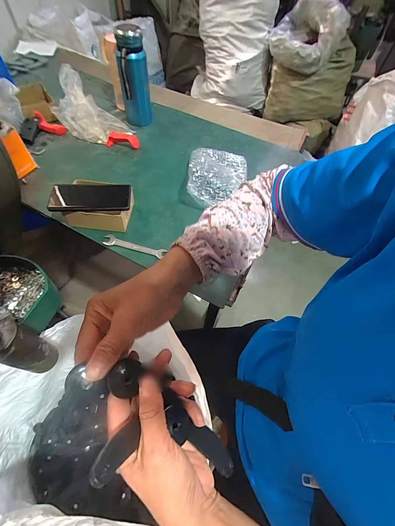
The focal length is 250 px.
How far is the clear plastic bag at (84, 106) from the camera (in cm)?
65.7
